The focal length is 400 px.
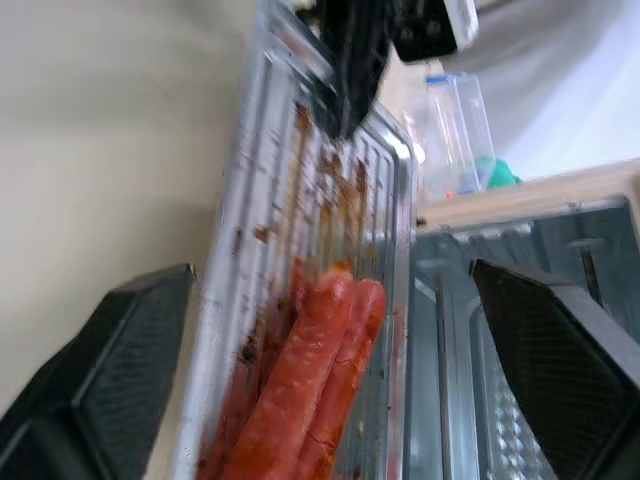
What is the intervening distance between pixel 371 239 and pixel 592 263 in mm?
181

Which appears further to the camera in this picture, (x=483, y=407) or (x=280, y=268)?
(x=483, y=407)

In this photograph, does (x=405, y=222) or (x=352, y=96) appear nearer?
(x=352, y=96)

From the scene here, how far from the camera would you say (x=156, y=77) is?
0.175 meters

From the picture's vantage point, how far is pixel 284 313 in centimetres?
16.4

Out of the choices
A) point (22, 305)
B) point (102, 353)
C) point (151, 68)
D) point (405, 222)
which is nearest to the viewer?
point (102, 353)

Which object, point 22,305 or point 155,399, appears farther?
point 22,305

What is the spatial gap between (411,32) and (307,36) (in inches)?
2.57

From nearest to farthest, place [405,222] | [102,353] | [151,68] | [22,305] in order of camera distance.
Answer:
[102,353] < [22,305] < [151,68] < [405,222]

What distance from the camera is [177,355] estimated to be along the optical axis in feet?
0.293

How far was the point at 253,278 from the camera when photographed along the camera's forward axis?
149 millimetres

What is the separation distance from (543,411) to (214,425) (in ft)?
0.317

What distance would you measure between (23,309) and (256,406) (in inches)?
3.09

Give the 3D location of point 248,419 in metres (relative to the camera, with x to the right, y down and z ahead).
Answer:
(-0.021, 0.059, 0.129)

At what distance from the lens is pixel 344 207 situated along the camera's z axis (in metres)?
0.203

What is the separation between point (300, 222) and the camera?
176 mm

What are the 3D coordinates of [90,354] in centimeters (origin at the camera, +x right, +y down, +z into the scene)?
(-3.5, 1.8, 6.1)

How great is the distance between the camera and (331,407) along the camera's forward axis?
5.61 inches

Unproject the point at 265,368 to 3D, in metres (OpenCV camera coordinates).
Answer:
(-0.018, 0.049, 0.150)

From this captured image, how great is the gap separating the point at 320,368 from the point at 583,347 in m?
0.090

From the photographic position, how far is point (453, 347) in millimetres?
354

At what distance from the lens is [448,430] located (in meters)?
0.333

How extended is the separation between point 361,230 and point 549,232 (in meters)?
0.161
